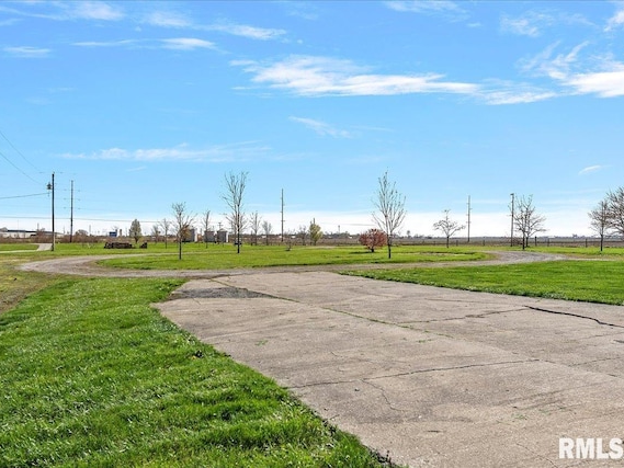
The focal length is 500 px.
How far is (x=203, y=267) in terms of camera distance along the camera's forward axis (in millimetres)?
25453

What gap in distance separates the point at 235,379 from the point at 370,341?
2.50m

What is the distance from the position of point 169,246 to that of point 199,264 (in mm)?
47545

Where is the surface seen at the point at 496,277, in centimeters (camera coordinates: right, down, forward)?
(646, 154, 1775)

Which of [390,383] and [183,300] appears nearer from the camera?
[390,383]

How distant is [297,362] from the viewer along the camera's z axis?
5.95 m

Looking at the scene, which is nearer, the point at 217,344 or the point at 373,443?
the point at 373,443

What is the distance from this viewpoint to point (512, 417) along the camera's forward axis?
4073mm

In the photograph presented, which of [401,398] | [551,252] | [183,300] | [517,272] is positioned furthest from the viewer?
[551,252]

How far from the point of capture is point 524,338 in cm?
727

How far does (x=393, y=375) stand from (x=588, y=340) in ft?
11.6

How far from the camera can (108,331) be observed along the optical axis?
862 centimetres

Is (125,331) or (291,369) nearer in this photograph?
(291,369)

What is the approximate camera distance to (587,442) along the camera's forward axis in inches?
141

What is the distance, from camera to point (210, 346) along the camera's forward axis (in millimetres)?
6874

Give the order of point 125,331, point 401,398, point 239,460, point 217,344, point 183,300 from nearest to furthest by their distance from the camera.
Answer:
1. point 239,460
2. point 401,398
3. point 217,344
4. point 125,331
5. point 183,300

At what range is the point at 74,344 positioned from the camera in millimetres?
7862

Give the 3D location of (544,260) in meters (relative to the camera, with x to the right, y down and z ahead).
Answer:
(13.50, 1.54, 29.48)

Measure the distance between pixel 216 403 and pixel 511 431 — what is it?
2462 millimetres

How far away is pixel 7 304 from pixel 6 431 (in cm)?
1227

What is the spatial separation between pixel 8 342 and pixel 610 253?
40.3 m

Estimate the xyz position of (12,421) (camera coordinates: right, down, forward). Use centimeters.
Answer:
(-288, 180, 472)

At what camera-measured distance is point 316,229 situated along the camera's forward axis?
7436cm
